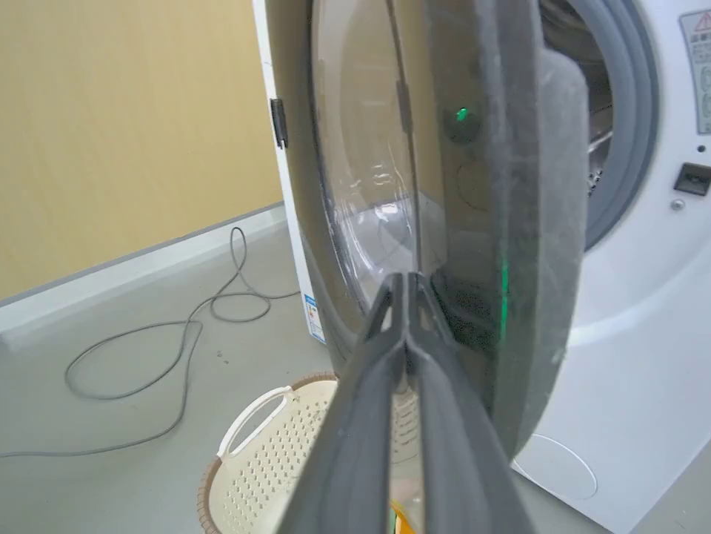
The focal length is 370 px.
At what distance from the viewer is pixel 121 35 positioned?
84.4cm

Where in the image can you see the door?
(519, 223)

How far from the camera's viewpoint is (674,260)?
26.9 centimetres

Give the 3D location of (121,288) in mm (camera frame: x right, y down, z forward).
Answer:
(-633, 59, 1053)

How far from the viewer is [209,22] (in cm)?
94.5

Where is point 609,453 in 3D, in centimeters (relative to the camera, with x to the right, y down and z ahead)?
(29.0, 21.5, 38.0)

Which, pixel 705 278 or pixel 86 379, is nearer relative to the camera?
pixel 705 278

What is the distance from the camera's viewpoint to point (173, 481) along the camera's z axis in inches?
23.04

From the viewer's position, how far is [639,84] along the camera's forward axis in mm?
240

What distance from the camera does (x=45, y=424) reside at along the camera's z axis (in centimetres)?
69.1

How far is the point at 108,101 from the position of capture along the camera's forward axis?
0.88 m

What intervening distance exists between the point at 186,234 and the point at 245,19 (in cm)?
62.1

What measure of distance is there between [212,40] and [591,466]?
120.0cm

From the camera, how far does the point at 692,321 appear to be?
0.27 m

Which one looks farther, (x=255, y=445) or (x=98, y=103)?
(x=98, y=103)

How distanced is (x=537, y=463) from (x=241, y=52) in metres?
1.17

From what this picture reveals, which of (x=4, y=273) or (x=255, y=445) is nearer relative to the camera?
(x=255, y=445)

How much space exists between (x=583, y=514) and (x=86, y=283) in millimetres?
1181
